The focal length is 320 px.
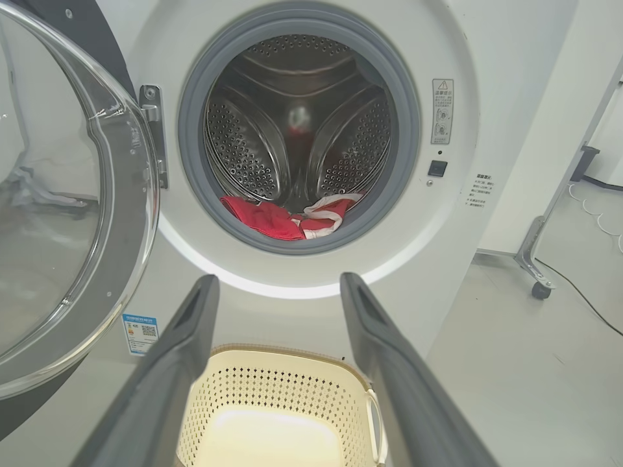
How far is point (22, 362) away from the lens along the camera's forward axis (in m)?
0.18

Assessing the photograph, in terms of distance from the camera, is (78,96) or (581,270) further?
(581,270)

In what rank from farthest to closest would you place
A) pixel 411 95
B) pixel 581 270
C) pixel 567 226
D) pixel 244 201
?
pixel 567 226 > pixel 581 270 > pixel 244 201 > pixel 411 95

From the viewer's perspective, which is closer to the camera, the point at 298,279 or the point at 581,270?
the point at 298,279

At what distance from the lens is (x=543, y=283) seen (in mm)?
1036

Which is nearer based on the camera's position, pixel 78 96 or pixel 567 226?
pixel 78 96

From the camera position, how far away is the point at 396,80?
1.223 ft

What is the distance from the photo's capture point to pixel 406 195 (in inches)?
17.59

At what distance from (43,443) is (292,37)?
2.273 ft

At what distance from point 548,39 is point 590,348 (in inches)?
33.78

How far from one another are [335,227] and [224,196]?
6.68 inches

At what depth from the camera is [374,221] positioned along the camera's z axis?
458 millimetres

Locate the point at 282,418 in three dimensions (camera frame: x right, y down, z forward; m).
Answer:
(-0.048, 0.307, 0.517)

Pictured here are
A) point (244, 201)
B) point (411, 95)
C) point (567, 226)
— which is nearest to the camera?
point (411, 95)

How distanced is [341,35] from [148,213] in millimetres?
280

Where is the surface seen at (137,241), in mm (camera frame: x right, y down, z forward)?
(-168, 9, 287)

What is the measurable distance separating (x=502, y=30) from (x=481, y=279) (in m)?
0.90

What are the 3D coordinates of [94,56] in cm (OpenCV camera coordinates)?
(-19.2, -15.9, 25.2)

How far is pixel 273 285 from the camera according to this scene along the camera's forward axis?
19.77 inches

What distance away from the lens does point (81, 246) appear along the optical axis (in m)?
0.28

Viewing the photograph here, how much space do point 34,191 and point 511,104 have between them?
1.614 ft

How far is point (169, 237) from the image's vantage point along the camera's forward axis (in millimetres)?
441

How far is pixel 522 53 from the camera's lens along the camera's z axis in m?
0.36
